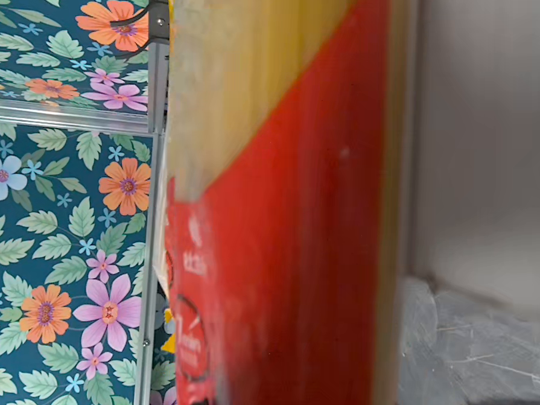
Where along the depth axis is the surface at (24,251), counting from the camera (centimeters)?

85.1 centimeters.

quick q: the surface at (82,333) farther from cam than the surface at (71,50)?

Yes.

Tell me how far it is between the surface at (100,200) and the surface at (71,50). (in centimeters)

34.4 centimeters.

